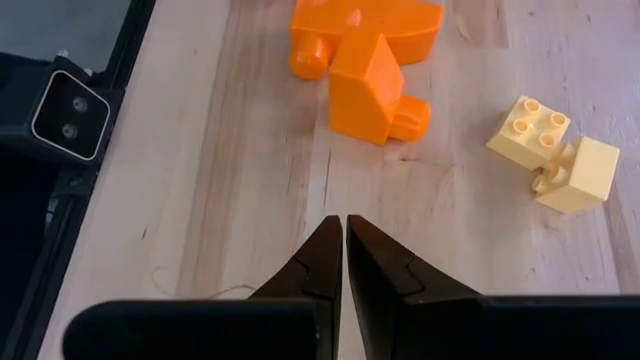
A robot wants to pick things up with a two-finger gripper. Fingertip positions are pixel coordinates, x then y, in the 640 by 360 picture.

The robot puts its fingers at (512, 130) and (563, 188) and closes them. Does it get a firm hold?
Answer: No

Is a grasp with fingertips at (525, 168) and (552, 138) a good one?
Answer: No

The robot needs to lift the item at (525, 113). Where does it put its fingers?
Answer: [[508, 178], [577, 130]]

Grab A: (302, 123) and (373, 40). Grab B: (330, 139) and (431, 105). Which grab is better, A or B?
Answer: A

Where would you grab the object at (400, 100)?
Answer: [[314, 89], [414, 80]]

